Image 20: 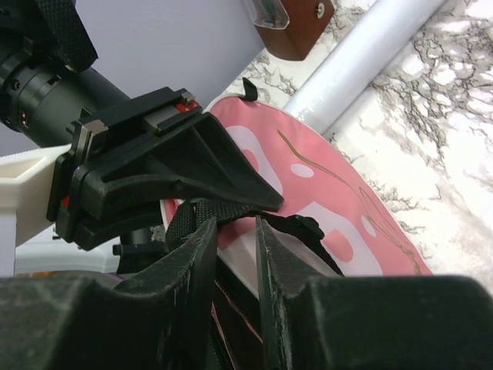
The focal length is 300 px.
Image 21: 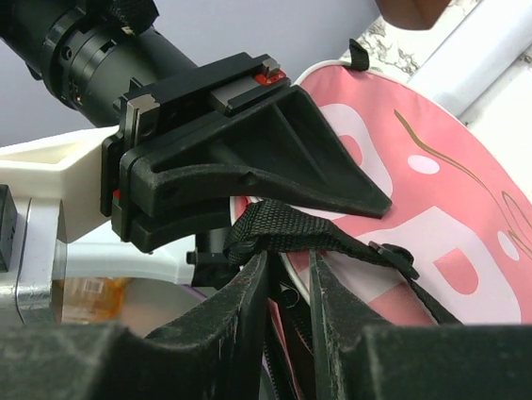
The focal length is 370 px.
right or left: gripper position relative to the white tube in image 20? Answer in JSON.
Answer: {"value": "left"}
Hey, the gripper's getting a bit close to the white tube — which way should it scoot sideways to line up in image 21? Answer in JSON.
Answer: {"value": "right"}
